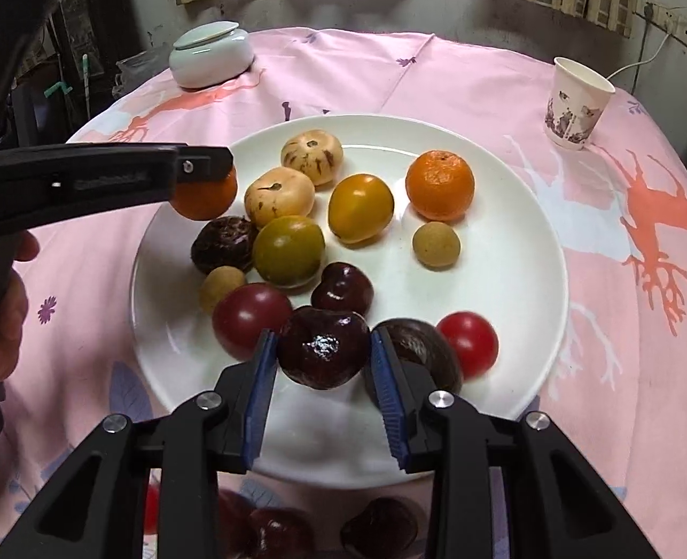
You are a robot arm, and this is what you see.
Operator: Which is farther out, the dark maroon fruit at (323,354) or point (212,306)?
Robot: Point (212,306)
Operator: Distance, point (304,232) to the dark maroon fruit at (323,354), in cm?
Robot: 7.8 cm
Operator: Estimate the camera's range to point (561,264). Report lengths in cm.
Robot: 15.4 cm
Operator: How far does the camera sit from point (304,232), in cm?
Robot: 16.8 cm
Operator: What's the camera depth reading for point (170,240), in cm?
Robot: 19.4 cm
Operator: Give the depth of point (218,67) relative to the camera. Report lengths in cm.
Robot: 38.0 cm
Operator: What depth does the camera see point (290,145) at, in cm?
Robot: 21.5 cm
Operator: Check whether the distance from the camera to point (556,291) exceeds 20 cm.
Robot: No
